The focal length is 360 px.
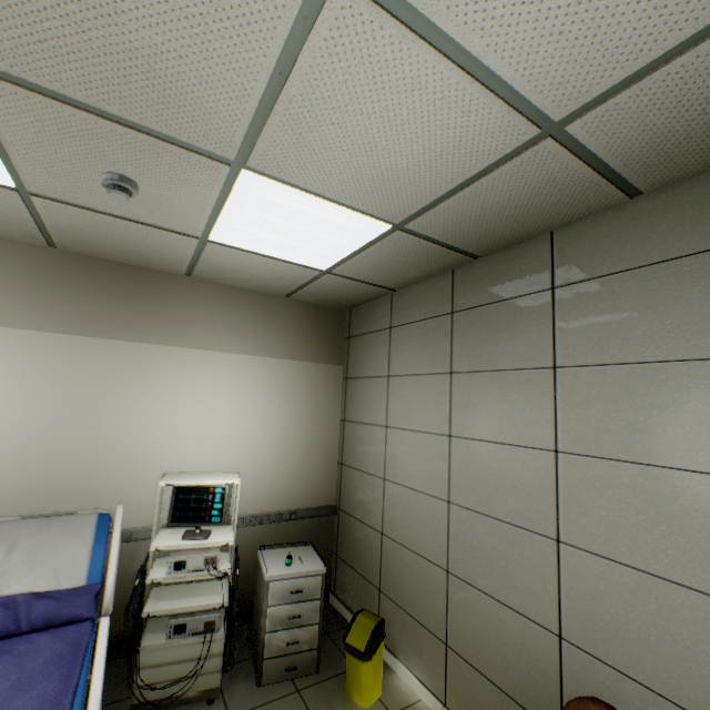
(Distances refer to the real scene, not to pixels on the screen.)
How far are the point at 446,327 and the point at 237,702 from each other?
316cm

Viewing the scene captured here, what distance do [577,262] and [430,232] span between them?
0.88m

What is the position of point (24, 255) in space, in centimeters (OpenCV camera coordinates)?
(-263, -79, 283)

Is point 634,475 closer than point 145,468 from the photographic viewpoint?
Yes

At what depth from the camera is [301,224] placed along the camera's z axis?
2.31 metres

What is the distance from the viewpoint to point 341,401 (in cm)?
423

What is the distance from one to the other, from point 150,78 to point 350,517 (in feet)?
12.3

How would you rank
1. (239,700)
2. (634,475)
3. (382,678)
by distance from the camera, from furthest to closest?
(382,678) > (239,700) > (634,475)

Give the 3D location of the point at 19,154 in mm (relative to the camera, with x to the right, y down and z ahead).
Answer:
(-1663, -992, 1759)

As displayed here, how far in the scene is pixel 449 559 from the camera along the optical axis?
260 centimetres

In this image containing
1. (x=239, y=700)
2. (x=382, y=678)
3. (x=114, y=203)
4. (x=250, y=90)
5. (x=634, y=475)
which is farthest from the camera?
(x=382, y=678)

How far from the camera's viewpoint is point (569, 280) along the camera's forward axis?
2.10 meters

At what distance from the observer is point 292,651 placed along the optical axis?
2.79 meters

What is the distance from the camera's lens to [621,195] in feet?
6.02

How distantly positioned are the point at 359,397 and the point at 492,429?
67.1 inches

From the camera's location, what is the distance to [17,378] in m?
2.74

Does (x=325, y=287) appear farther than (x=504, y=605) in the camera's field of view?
Yes

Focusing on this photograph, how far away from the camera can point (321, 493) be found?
399 cm

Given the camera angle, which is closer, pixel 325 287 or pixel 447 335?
pixel 447 335

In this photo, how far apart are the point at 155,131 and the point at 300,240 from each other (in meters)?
1.09

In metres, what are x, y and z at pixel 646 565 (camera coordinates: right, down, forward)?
(1.35, 0.98, 1.65)

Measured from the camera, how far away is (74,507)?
9.37ft

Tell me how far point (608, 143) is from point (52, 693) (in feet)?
11.0
